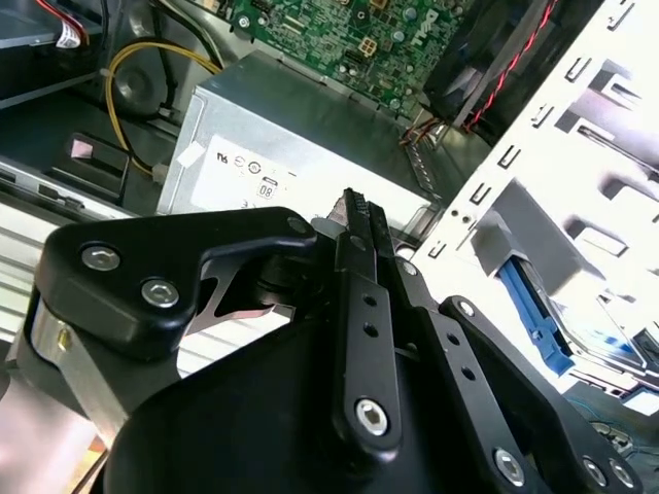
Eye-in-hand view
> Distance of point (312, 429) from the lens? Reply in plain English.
About 2.6 inches.
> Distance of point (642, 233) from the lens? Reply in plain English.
About 15.4 inches.
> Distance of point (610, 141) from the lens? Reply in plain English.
About 13.1 inches.
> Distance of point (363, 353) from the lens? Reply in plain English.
About 3.0 inches.
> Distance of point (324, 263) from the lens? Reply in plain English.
About 4.5 inches.
